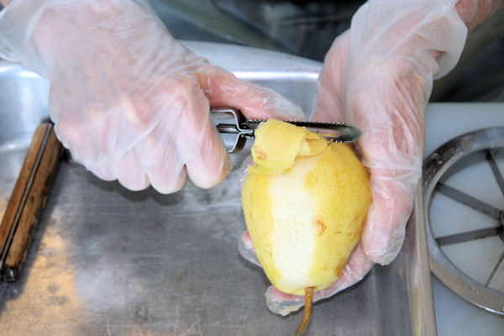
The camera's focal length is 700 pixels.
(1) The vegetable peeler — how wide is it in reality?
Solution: about 2.2 cm
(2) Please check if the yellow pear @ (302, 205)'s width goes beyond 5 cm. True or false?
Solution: true
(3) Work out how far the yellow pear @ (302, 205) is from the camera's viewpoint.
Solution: about 37.2 cm
